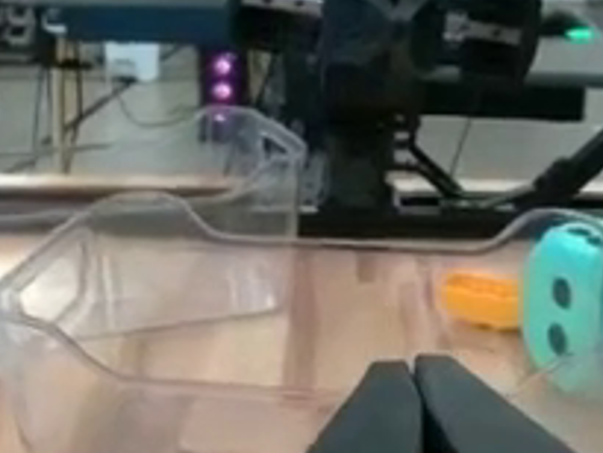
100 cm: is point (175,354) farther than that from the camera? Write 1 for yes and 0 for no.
0

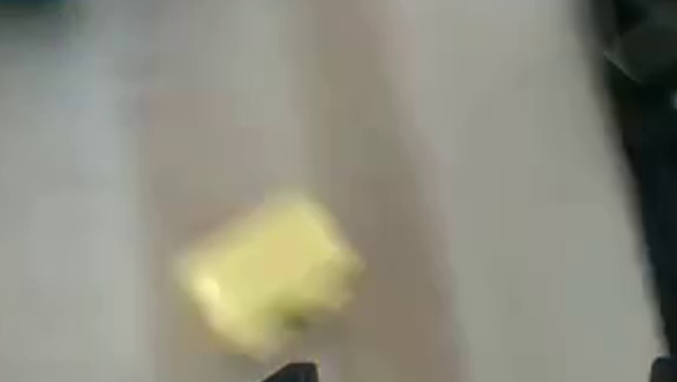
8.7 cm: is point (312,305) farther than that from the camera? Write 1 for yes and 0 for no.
1

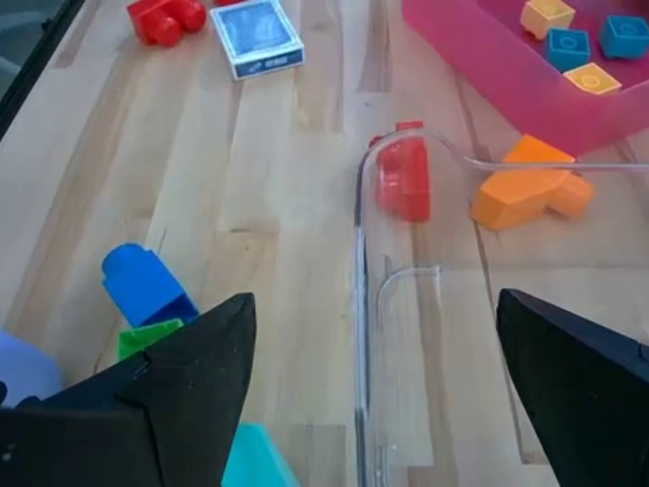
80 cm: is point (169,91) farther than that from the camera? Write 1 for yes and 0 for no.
0

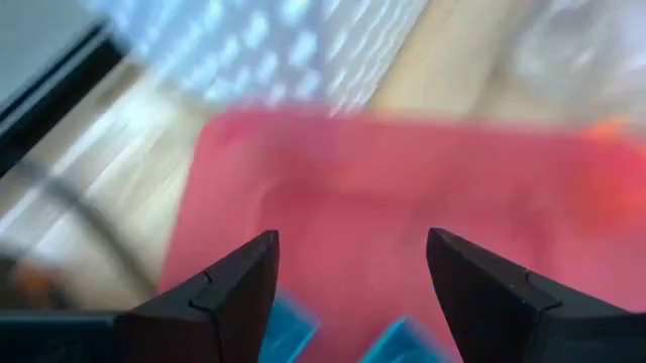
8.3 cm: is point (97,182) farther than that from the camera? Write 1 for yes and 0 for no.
1

